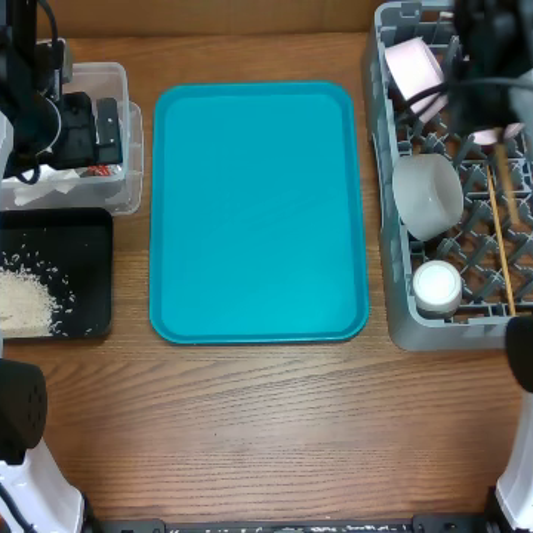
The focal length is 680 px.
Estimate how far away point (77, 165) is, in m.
0.665
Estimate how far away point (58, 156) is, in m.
0.650
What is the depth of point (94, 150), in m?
0.647
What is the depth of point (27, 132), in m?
0.583
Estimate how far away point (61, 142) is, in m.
0.643
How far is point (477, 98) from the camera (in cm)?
60.5
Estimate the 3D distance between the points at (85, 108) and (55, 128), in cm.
4.4
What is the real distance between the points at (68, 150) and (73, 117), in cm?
3.2
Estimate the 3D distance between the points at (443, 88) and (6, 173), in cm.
44.3
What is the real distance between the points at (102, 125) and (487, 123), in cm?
37.5
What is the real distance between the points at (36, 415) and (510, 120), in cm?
50.9
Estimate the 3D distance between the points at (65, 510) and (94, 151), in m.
0.345
